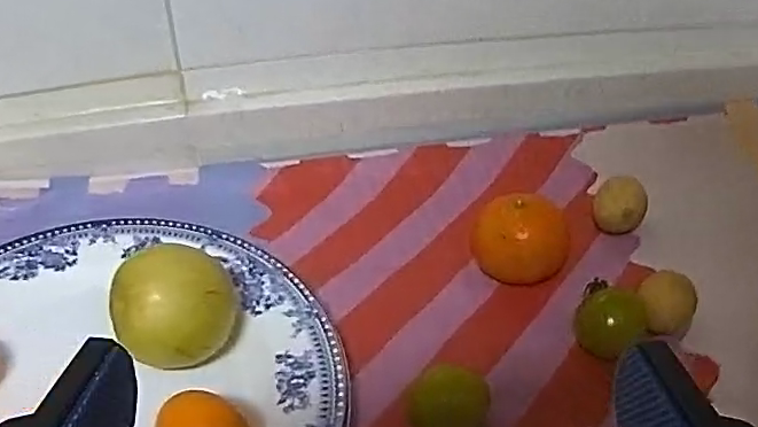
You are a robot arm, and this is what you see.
Accounting for perspective, the smaller of the small green fruit at <450, 402> and the orange fruit at <520, 231> is the small green fruit.
For the small green fruit at <450, 402> versus the orange fruit at <520, 231> in the camera frame, the vertical direction is down.
